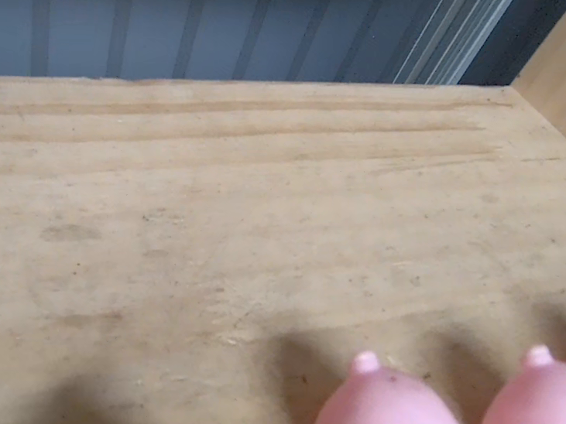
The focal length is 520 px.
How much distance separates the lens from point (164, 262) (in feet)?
0.49

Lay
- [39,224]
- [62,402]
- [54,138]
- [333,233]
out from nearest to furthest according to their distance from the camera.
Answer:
[62,402]
[39,224]
[54,138]
[333,233]

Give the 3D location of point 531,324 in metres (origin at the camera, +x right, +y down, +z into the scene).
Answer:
(0.076, 0.035, 0.193)

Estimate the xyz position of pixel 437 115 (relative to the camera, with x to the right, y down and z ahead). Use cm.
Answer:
(6.4, -3.9, 26.9)

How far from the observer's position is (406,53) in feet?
1.84

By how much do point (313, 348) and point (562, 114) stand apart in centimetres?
20.6

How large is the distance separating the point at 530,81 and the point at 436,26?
0.25 m

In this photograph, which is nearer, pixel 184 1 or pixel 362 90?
pixel 362 90

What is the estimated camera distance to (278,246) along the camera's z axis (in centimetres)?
17.3

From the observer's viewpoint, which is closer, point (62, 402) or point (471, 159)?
point (62, 402)

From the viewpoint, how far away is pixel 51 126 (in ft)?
0.56

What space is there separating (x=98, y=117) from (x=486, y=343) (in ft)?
0.47

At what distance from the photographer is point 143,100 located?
0.653 ft

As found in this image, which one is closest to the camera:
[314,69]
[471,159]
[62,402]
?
[62,402]

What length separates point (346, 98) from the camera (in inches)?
9.97

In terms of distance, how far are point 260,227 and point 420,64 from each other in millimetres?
428

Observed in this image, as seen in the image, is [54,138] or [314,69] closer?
[54,138]

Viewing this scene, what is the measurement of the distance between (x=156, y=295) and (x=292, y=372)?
0.04 meters

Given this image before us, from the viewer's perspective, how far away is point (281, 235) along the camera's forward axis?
0.18 metres

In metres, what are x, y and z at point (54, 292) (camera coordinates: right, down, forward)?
(-0.061, 0.020, 0.128)

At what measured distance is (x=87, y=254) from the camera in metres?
0.14

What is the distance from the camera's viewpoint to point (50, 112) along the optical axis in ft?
0.57
